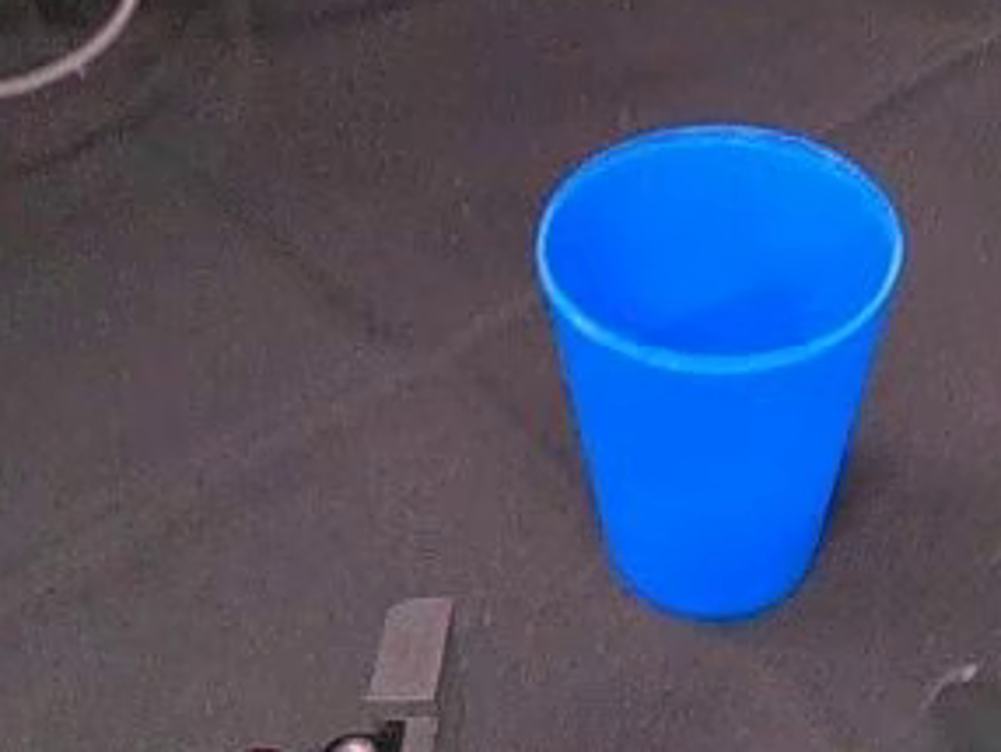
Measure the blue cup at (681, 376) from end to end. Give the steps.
Physical size ≈ 9.2 cm
Edges: (623, 575), (753, 132)
Size in the image = √((753 − 623)² + (575 − 132)²) = 462 px
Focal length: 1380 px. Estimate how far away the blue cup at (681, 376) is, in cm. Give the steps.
Depth = focal length × physical size ÷ size in the image = 1380 × 9.2 ÷ 462 = 27.5 cm
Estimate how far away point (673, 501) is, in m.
0.25
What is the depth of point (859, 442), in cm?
31.3
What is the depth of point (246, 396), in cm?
32.6
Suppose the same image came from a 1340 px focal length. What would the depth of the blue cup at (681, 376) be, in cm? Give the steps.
Depth = focal length × physical size ÷ size in the image = 1340 × 9.2 ÷ 462 = 26.7 cm
